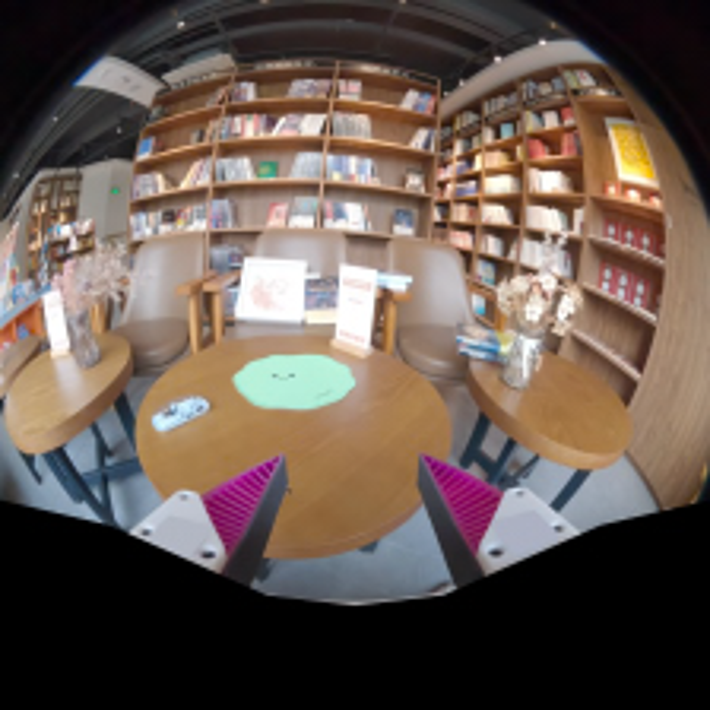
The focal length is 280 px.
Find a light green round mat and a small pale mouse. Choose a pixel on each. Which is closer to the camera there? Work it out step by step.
Light green round mat: at (293, 381), depth ≈ 55.5 cm
Small pale mouse: at (179, 413), depth ≈ 39.1 cm
Depths: 39.1 < 55.5
Answer: small pale mouse
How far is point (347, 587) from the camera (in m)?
0.555
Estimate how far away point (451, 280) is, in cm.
135.2
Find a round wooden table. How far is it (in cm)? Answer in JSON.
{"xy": [334, 451], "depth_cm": 39.6}
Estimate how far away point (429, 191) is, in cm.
193.4
